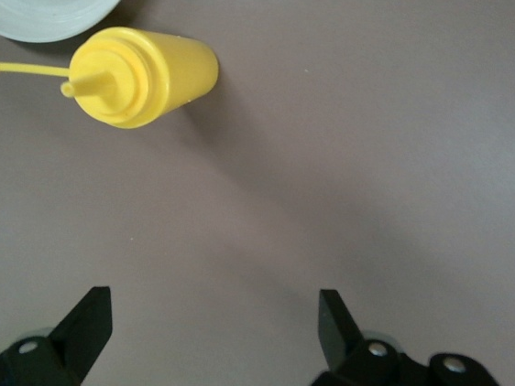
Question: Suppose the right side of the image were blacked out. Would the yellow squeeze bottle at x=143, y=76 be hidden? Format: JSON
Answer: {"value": "no"}

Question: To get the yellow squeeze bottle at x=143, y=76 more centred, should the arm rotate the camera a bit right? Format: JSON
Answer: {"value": "no"}

